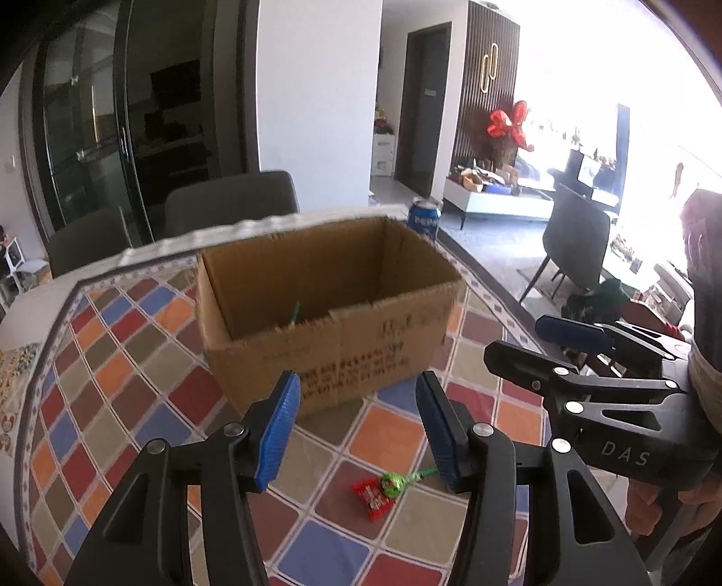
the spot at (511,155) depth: 2161 mm
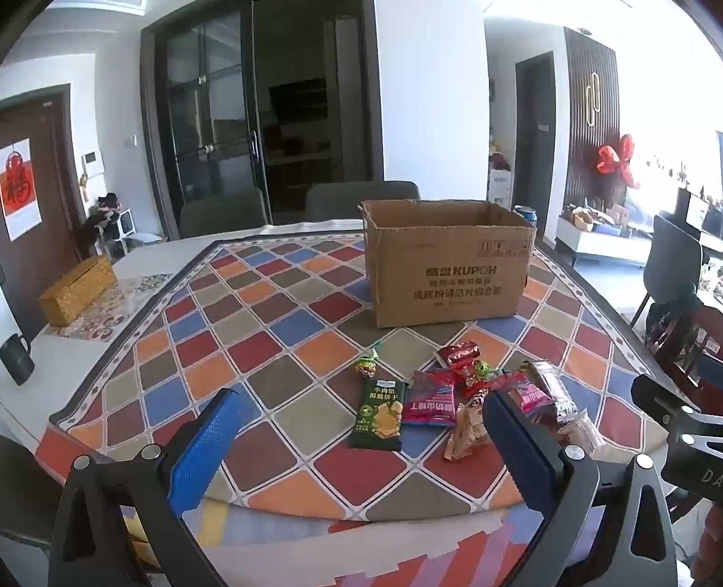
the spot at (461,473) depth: 218 mm
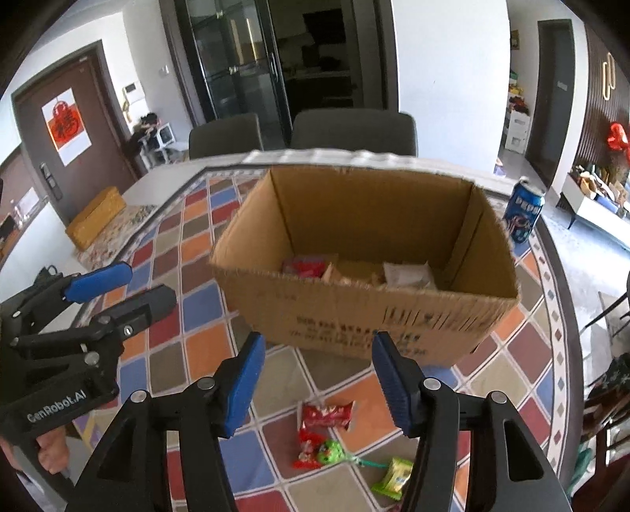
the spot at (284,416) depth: 226 mm
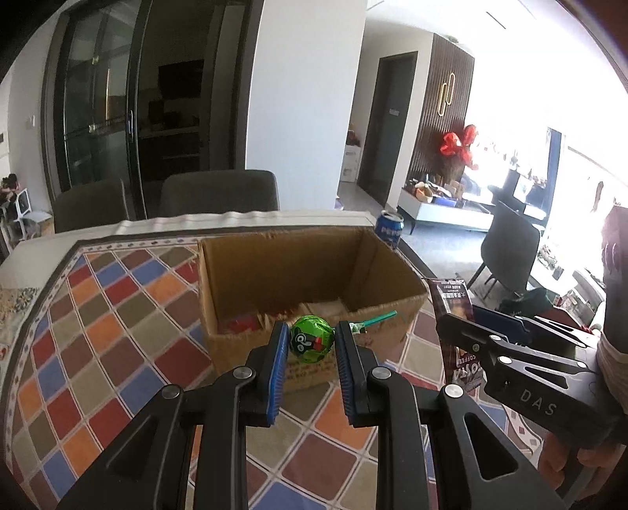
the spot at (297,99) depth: 1107 mm
